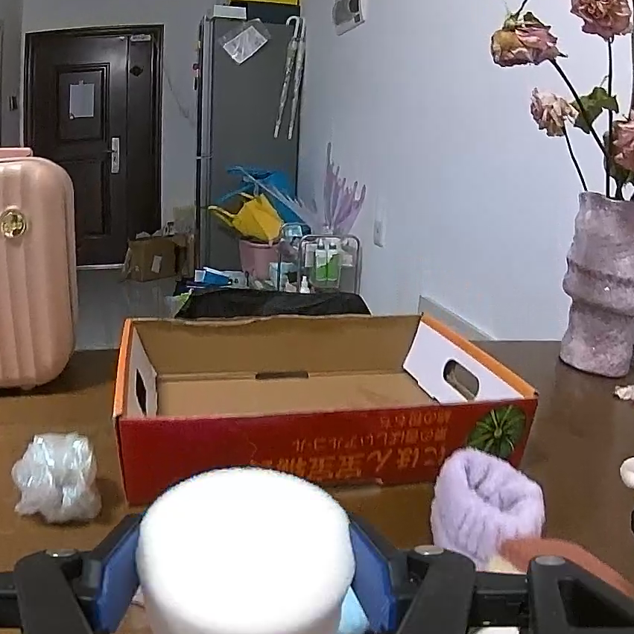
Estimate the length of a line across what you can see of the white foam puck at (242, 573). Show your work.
Actual span ≈ 5.0 cm
Edge pixels: (138, 576), (355, 571)
Apparent span = √((355 − 138)² + (576 − 571)²) = 217 px
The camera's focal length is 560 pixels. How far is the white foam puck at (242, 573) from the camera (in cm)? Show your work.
Distance = focal length × actual span ÷ apparent span = 560 × 5.0 ÷ 217 = 12.9 cm
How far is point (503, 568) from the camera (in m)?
0.245
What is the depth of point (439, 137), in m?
1.443
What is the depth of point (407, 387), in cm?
59.4
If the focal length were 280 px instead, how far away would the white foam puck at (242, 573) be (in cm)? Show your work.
Distance = focal length × actual span ÷ apparent span = 280 × 5.0 ÷ 217 = 6.5 cm
